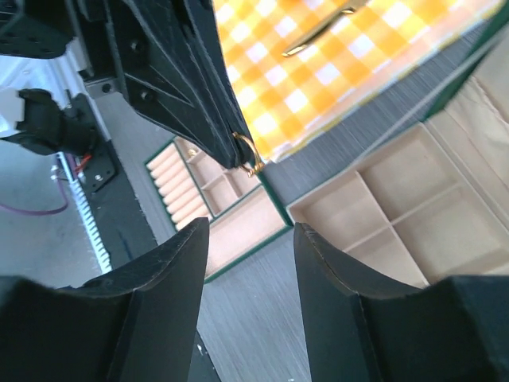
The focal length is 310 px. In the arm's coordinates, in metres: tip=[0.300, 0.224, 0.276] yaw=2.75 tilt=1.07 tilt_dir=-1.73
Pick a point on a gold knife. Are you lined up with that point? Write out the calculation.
Gold knife: at (319, 28)
Going straight down, the gripper lands at: (333, 234)
Offset right in the picture ≈ -0.007 m
Offset up in the picture ≈ 0.274 m
Picture right, in the arm's axes = (cos(yaw), sin(yaw)) = (cos(2.75), sin(2.75)) = (-0.924, 0.382)
Picture up, in the arm's axes = (-sin(yaw), cos(yaw)) = (-0.382, -0.924)
Move = offset right * picture right + offset up * picture up = -0.007 * (-0.924, 0.382) + 0.274 * (-0.382, -0.924) = (-0.098, -0.256) m
Goal = tip + move = (0.300, 0.224) + (-0.098, -0.256) = (0.202, -0.032) m
Distance to move = sqrt((-0.098)^2 + (-0.256)^2) = 0.274 m
Lined up (within 0.02 m)? 0.274 >= 0.02, so no
